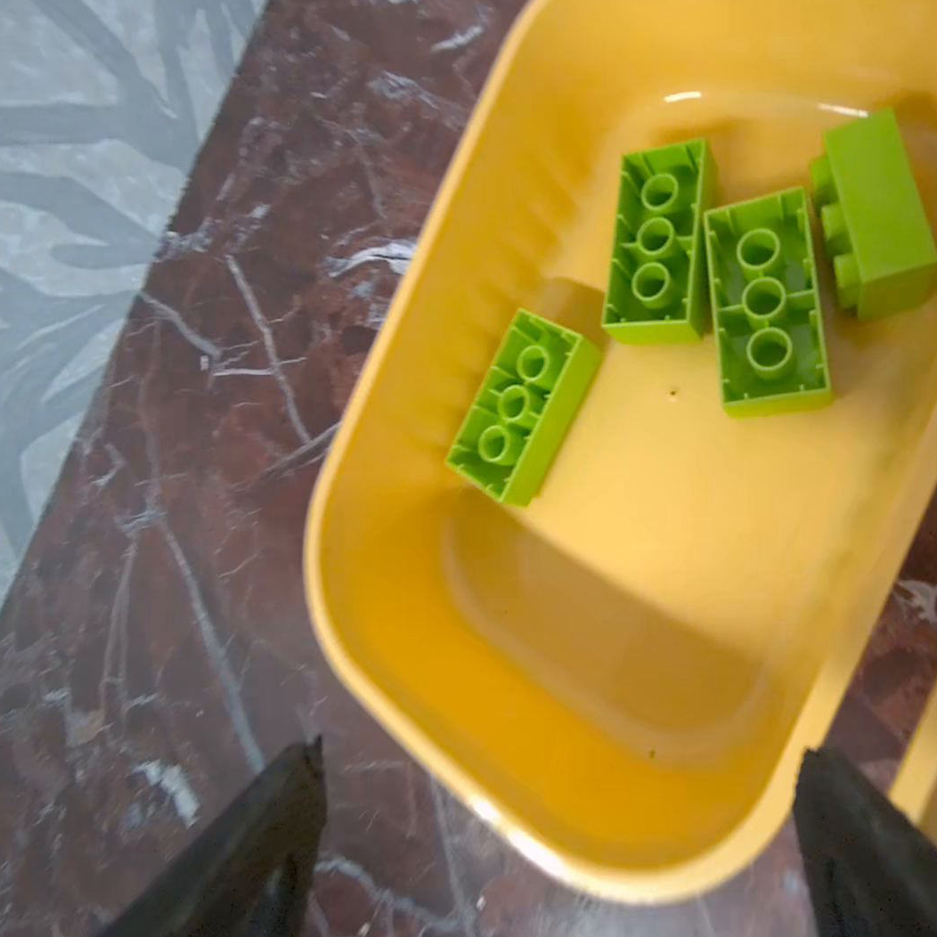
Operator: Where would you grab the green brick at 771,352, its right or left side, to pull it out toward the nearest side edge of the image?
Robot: right
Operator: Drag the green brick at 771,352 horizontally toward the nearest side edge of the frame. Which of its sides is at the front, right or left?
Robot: right
